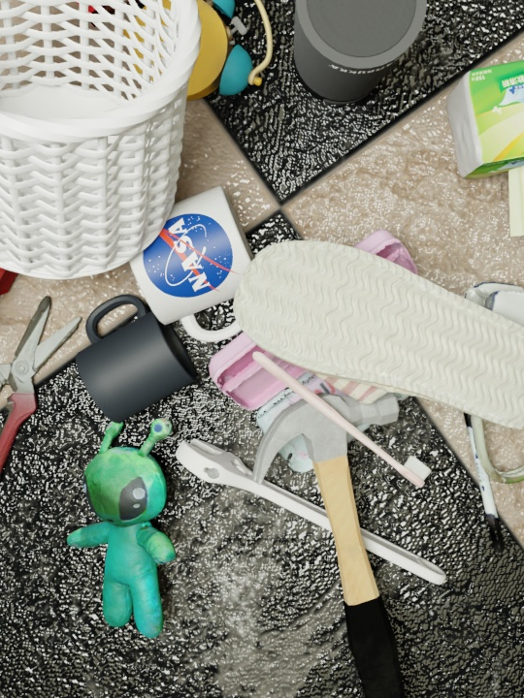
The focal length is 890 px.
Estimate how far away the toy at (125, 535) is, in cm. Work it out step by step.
Edges: (114, 421), (121, 626)
Actual size across the view ≈ 18.2 cm
Apparent size = √((121 - 114)² + (626 - 421)²) = 205 px
Distance from the camera = focal length × actual size / apparent size = 890 × 18.2 / 205 = 79.0 cm
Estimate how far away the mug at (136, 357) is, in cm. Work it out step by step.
Edges: (101, 304), (155, 403)
Actual size across the view ≈ 9.9 cm
Apparent size = √((155 - 101)² + (403 - 304)²) = 113 px
Distance from the camera = focal length × actual size / apparent size = 890 × 9.9 / 113 = 78.0 cm
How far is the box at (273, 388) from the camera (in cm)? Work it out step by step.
Edges: (405, 248), (406, 477)
Actual size across the view ≈ 20.5 cm
Apparent size = √((406 - 405)² + (477 - 248)²) = 229 px
Distance from the camera = focal length × actual size / apparent size = 890 × 20.5 / 229 = 79.7 cm
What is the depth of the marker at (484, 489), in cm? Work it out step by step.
Edges: (471, 415), (498, 548)
Actual size across the view ≈ 12.7 cm
Apparent size = √((498 - 471)² + (548 - 415)²) = 136 px
Distance from the camera = focal length × actual size / apparent size = 890 × 12.7 / 136 = 83.1 cm
